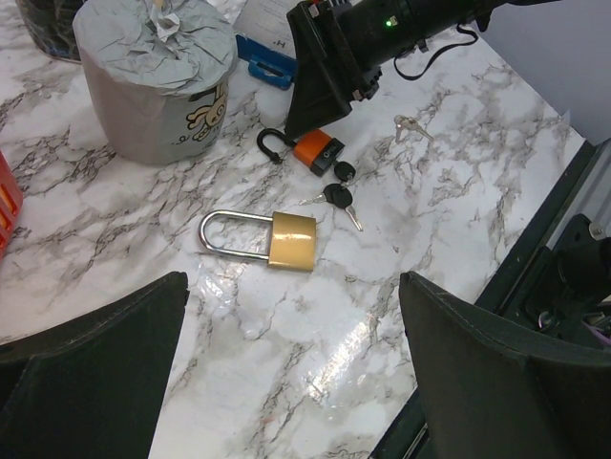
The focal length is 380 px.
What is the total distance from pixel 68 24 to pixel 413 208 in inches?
15.61

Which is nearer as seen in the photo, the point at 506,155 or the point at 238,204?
the point at 238,204

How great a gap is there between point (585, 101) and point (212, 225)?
2.065 feet

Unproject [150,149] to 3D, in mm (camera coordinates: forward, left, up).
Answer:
(337, 143, 76)

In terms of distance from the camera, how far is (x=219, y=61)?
295mm

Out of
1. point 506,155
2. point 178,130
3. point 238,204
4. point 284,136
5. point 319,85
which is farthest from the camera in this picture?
point 506,155

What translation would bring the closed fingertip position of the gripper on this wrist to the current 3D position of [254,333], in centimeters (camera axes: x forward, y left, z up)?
(19.5, 4.3, -7.2)

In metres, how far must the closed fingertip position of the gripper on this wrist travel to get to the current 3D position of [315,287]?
0.231

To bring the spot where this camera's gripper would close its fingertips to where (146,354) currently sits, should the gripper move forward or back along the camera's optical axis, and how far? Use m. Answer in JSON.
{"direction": "back", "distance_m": 0.036}

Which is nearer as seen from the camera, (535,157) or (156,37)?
(156,37)

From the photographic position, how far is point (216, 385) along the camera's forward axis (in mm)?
320

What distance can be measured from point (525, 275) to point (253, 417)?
14.31 inches

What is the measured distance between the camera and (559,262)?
472 millimetres

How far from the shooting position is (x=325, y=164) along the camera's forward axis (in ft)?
1.346

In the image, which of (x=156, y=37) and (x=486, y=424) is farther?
(x=156, y=37)

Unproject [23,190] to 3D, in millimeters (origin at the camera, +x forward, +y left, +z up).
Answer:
(327, 252, 38)

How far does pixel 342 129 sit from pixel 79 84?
0.940 ft

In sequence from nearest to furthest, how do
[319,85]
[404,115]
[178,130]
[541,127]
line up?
[178,130] → [319,85] → [404,115] → [541,127]

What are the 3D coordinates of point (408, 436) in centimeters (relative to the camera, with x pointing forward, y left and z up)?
(35.5, -9.6, -19.4)

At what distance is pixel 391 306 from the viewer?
0.395 m

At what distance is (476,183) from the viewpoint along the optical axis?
49.4 centimetres

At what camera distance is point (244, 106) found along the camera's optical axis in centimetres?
42.6

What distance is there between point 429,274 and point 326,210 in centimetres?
13.8

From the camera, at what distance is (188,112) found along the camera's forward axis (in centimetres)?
31.3

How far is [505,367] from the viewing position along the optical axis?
70 millimetres

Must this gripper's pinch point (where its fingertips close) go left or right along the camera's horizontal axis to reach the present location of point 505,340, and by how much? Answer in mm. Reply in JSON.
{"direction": "right", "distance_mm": 49}

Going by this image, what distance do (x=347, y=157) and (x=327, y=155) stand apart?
0.145ft
